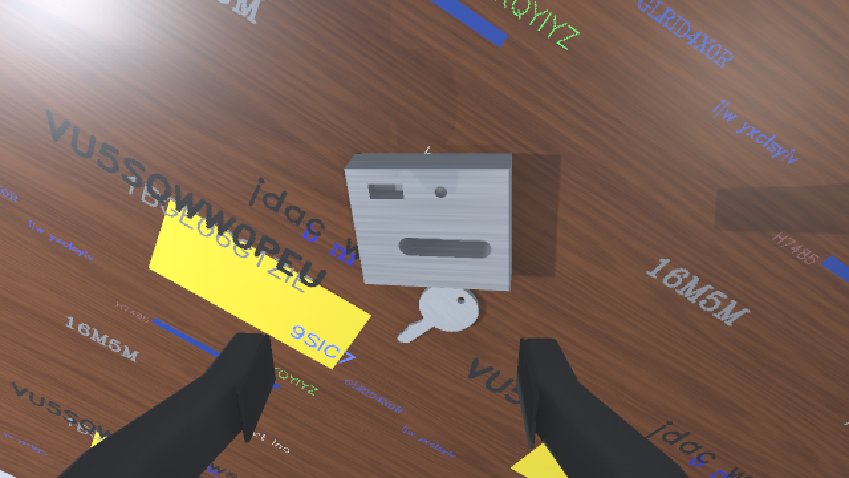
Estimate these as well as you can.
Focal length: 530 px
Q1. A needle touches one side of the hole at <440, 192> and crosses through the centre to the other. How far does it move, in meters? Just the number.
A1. 0.005

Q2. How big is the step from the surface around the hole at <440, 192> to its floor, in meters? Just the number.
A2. 0.003

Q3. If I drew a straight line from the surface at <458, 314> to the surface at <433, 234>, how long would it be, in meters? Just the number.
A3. 0.054

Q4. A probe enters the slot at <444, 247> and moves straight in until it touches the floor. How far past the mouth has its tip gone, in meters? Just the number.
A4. 0.013

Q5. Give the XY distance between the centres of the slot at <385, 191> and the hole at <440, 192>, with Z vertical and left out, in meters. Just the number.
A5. 0.022

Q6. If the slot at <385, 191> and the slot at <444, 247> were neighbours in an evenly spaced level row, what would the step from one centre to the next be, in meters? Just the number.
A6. 0.034

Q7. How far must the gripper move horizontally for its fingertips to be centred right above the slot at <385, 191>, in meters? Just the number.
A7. 0.025

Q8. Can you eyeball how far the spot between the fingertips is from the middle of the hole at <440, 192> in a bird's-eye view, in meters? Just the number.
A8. 0.007

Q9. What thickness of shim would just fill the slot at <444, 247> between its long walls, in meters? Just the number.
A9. 0.009

